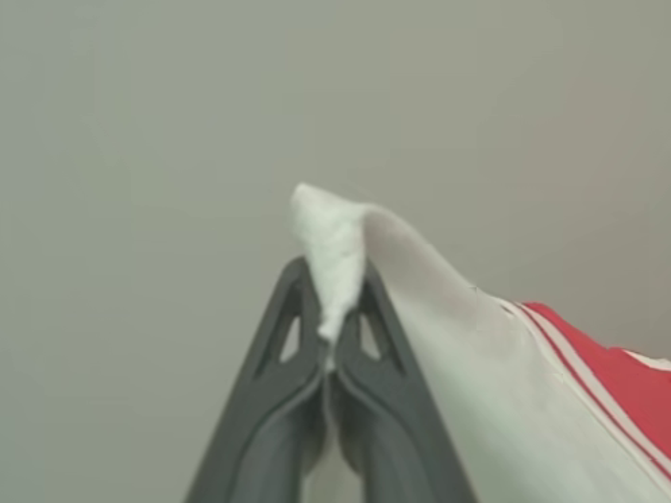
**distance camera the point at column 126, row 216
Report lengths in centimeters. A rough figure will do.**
30 centimeters from the camera.

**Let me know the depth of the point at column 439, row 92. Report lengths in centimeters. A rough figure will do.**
Close to 31 centimeters.

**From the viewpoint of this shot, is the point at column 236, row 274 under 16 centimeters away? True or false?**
false

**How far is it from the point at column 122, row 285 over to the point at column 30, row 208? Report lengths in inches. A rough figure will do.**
~2 inches

